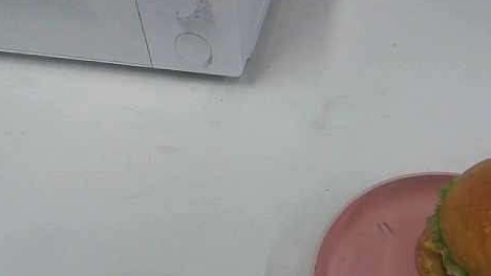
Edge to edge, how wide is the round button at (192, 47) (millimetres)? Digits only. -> 35
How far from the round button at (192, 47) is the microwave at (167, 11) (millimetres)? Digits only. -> 51
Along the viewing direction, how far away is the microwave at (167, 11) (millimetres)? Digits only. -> 451
